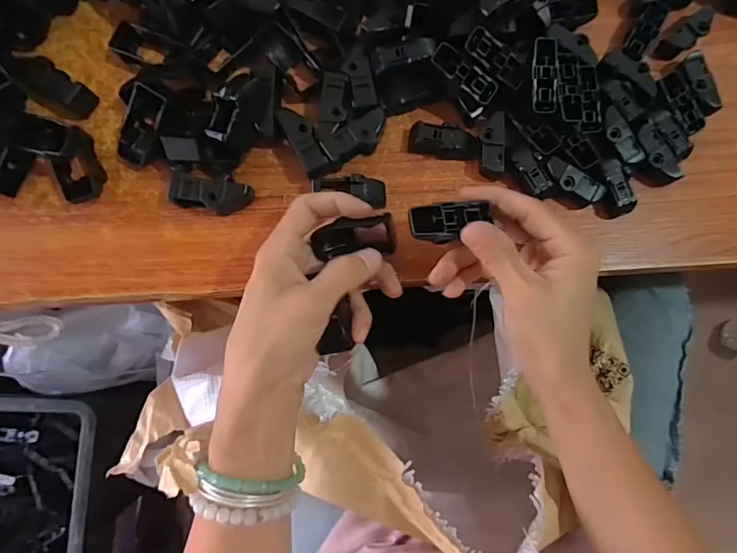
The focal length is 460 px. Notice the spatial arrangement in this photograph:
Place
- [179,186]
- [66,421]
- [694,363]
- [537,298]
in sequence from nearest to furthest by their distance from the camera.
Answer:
[537,298] → [179,186] → [66,421] → [694,363]

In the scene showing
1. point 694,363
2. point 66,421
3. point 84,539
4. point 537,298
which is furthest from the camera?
point 694,363

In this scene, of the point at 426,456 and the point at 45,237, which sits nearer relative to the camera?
the point at 45,237

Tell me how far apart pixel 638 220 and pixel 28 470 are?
0.76m

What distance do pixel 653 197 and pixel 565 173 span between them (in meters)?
0.08

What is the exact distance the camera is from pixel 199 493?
0.883 ft

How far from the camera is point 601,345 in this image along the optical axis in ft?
1.34

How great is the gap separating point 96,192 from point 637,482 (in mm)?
390

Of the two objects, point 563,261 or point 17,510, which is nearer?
point 563,261

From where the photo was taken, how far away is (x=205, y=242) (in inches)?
12.72

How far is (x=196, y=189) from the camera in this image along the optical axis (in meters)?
0.30

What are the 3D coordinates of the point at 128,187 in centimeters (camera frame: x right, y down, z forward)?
(-15.8, -5.9, 32.7)

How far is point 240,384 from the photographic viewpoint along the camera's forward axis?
0.25m

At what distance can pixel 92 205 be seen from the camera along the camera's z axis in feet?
1.07

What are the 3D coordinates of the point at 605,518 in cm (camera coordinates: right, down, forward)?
(15.1, 15.4, 28.0)

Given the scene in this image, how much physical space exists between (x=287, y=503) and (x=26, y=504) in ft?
1.77

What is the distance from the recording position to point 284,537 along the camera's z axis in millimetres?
291

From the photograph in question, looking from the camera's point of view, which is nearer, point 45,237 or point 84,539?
point 45,237

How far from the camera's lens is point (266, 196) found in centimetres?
32.4

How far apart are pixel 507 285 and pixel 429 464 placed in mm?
278

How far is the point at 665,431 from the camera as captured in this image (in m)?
0.43

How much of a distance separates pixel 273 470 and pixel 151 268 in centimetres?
15.4

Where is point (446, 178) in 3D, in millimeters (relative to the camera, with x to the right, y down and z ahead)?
(57, -69, 325)
